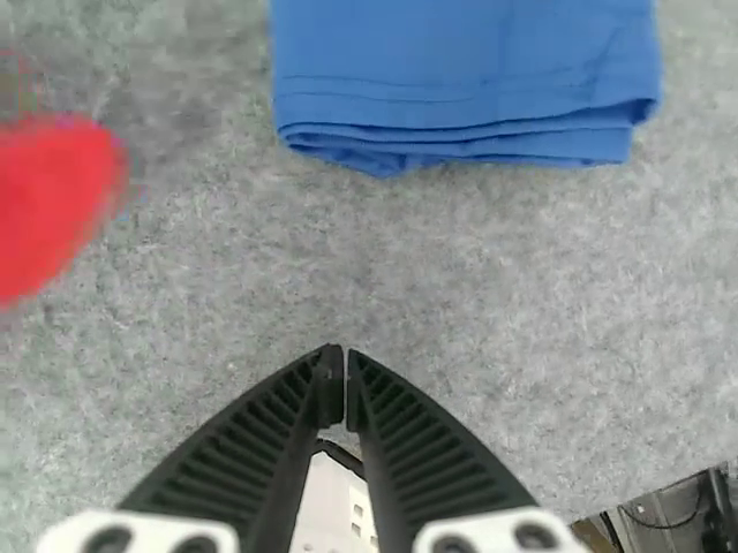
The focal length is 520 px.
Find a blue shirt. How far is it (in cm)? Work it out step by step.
Position in the image: (461, 69)
Edge pixels: (272, 88), (661, 88)
Size in the image = 661 - 272 = 389 px
Physical size ≈ 13.6 cm
Depth = focal length · physical size / size in the image = 520 · 13.6 / 389 = 18.2 cm
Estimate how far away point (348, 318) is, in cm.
23.3
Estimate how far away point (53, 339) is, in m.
0.229
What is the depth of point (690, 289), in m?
0.238
